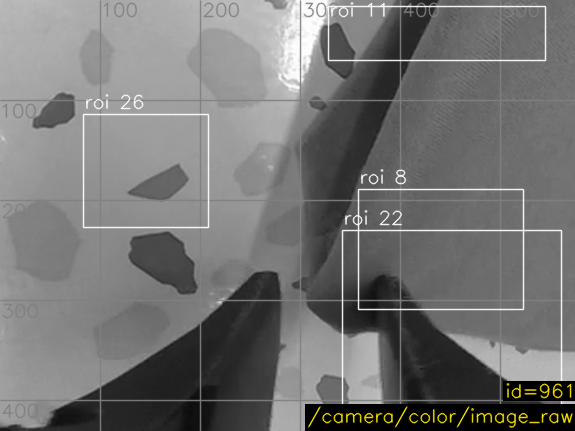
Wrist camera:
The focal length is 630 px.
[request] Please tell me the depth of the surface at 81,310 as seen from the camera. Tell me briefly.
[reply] Around 16.0 centimeters.
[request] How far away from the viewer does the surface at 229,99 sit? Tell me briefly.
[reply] Somewhere near 15.4 centimeters.
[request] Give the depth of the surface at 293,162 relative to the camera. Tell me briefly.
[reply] 16.3 centimeters from the camera.
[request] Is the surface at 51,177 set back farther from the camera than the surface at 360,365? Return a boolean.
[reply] false
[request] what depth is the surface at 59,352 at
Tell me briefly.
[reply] Close to 16.1 centimeters.
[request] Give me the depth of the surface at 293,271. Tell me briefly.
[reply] Close to 17.2 centimeters.
